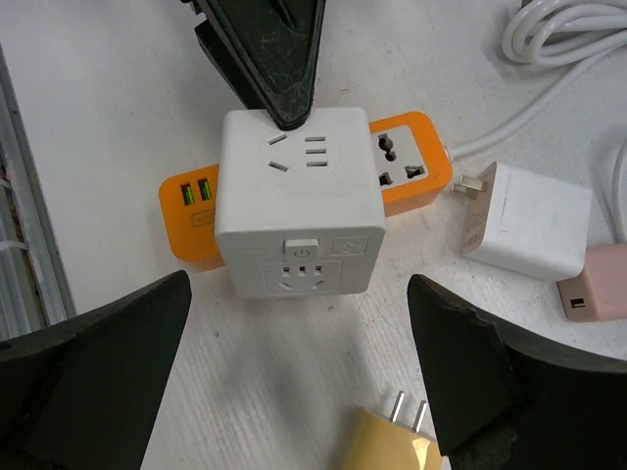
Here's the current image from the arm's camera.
For point column 584, row 136 versus point column 395, row 187, the deeper object is point column 584, row 136.
Between point column 476, row 294 and point column 108, row 454, the one lying at greater depth is point column 476, row 294.
Of point column 257, row 454 and point column 91, row 325, the one sitting further away is point column 257, row 454.
The depth at point column 600, row 222 is 9.5 in.
Measured point to point, point column 108, row 454 and point column 584, row 136 are 12.2 in apart.
The Euclidean distance from point column 600, row 222 to point column 257, row 454 measures 9.8 in.
